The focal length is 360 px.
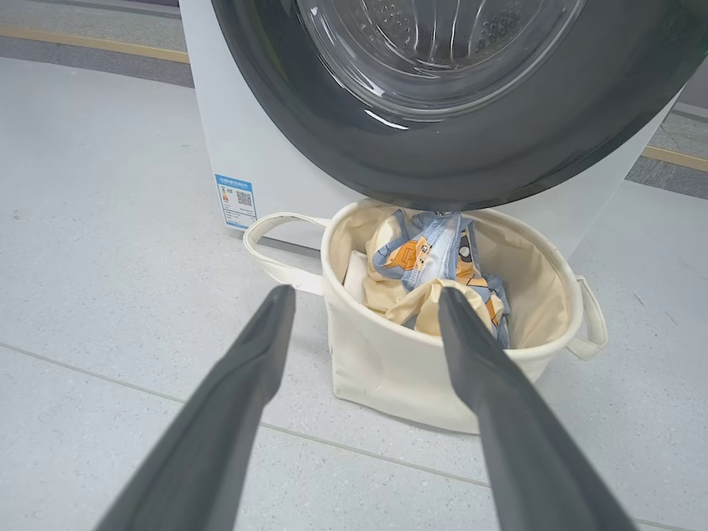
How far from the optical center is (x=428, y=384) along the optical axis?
41.2 cm

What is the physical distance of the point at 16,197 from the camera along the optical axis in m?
0.799

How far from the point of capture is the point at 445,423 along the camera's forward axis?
0.466 metres

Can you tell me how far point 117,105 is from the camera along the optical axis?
1.144 meters

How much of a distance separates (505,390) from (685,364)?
79.3 cm

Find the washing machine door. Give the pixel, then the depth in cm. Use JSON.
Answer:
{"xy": [498, 147], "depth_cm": 40.6}

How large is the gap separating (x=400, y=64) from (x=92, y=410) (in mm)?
600

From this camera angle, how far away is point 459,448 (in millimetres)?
481

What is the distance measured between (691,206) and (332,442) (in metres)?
1.222

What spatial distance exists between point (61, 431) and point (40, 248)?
39.0 cm

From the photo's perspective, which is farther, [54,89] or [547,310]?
[54,89]

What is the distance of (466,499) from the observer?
43.9 centimetres

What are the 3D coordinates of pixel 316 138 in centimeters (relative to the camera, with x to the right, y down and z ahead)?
(-5.0, -16.8, 48.0)

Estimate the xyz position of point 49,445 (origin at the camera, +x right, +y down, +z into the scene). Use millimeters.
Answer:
(-376, 223, 458)

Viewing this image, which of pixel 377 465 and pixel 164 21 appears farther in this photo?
pixel 164 21

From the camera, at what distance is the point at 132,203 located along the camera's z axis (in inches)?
31.70

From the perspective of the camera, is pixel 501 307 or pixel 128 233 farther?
pixel 128 233

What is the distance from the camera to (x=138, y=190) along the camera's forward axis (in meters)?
0.842
